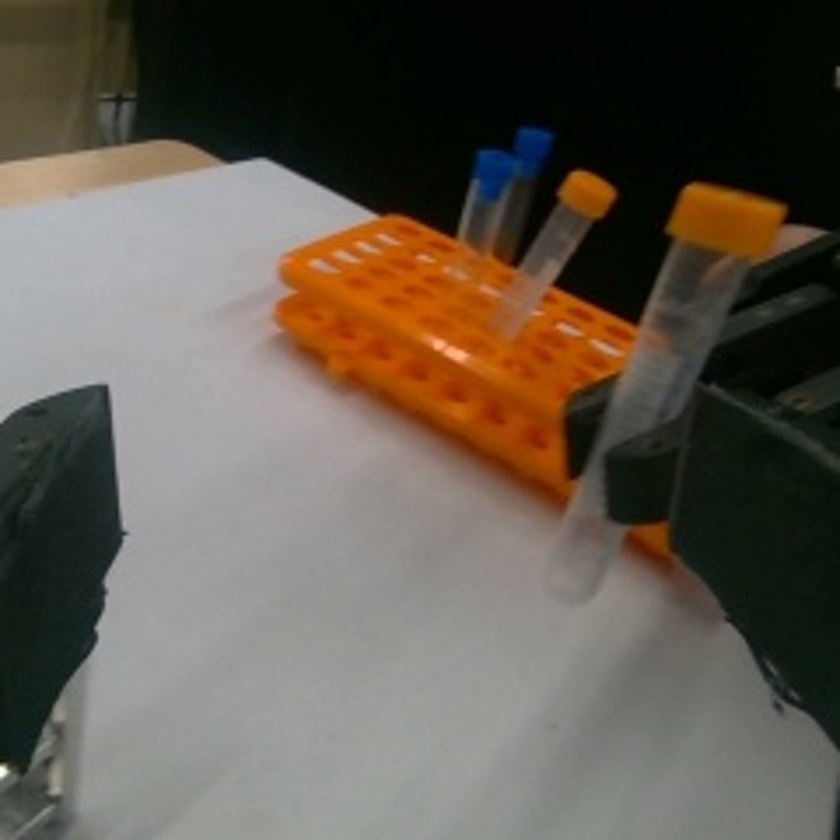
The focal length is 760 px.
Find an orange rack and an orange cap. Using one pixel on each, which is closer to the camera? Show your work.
Orange rack: pixel (383, 309), depth ≈ 36.3 cm
Orange cap: pixel (729, 218), depth ≈ 15.5 cm
Depths: 15.5 < 36.3
Closer to the camera: orange cap
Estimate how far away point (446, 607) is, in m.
0.285
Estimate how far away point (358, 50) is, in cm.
125.1
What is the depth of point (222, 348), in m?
0.393
